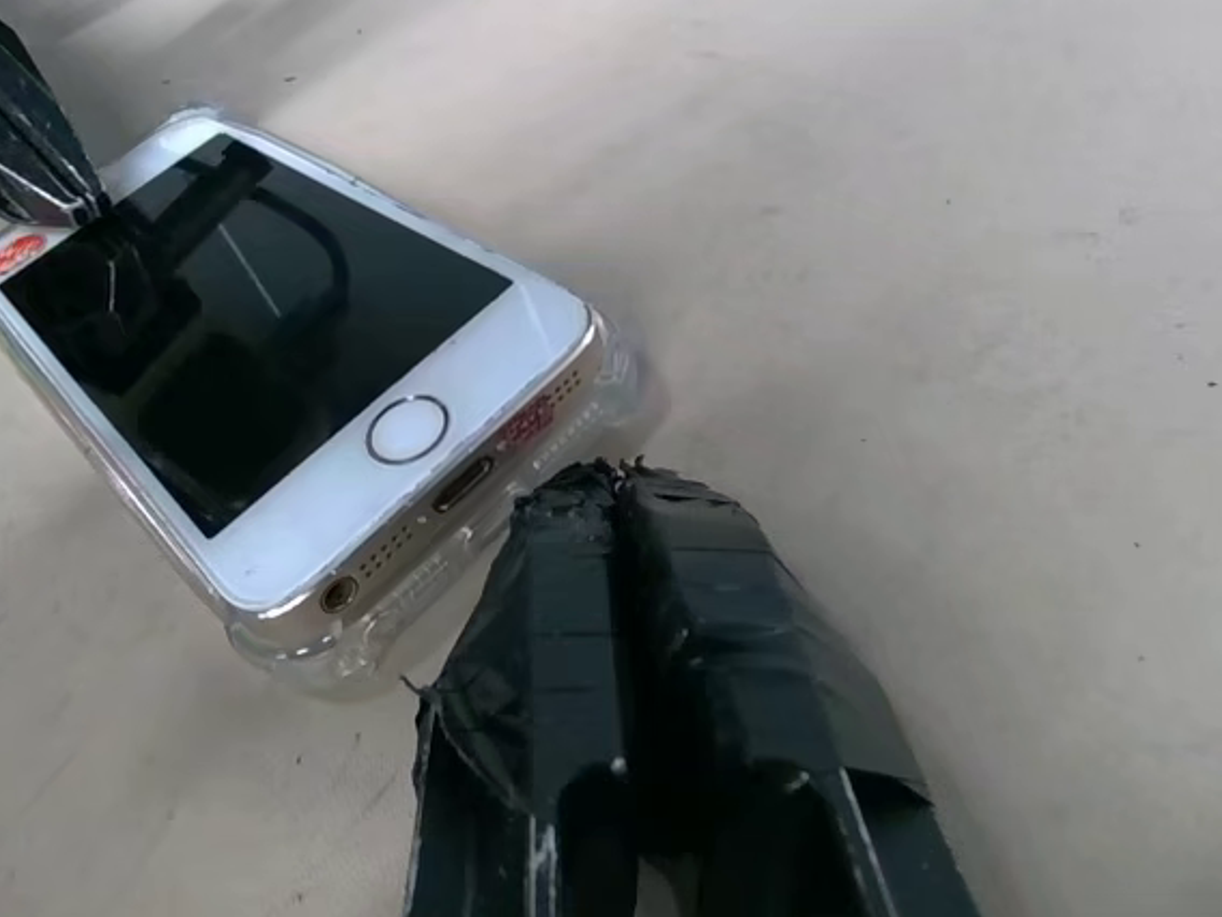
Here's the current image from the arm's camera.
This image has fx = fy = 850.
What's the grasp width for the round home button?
I'd put it at 1.1 centimetres.
